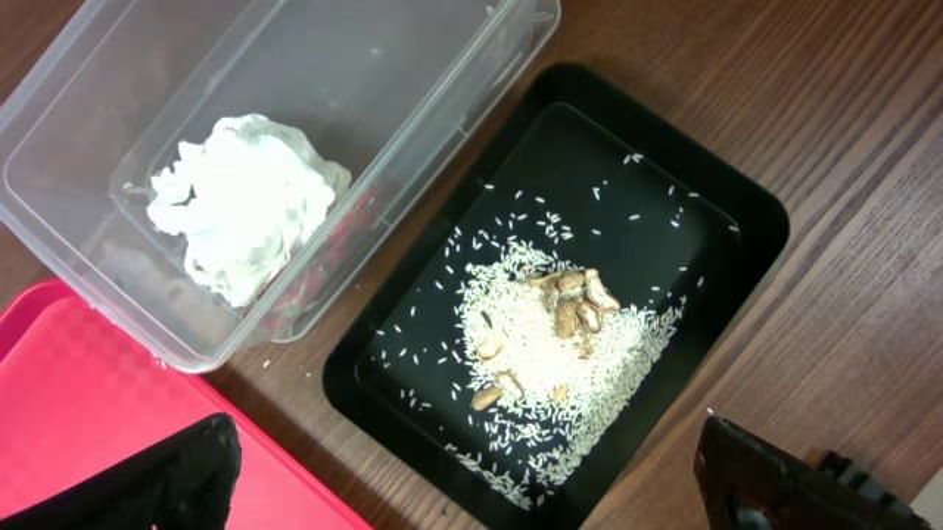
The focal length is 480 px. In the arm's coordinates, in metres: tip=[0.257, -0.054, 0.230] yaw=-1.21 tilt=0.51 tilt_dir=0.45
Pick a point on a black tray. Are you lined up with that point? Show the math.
Black tray: at (578, 125)
Going straight down, the gripper lands at: (483, 342)
Gap right in the picture ≈ 0.066 m
Gap up in the picture ≈ 0.152 m
Picture right, in the arm's axes = (cos(yaw), sin(yaw)) = (cos(-1.21), sin(-1.21)) = (0.353, -0.936)
Picture up, in the arm's axes = (-sin(yaw), cos(yaw)) = (0.936, 0.353)
Move = gap right × picture right + gap up × picture up = 0.066 × (0.353, -0.936) + 0.152 × (0.936, 0.353) = (0.166, -0.008) m
Target = tip + move = (0.257, -0.054) + (0.166, -0.008) = (0.423, -0.062) m
Length of the move = √(0.166² + (-0.008)²) = 0.166 m
Lined up (within 0.02 m)? 0.166 ≥ 0.02, so no
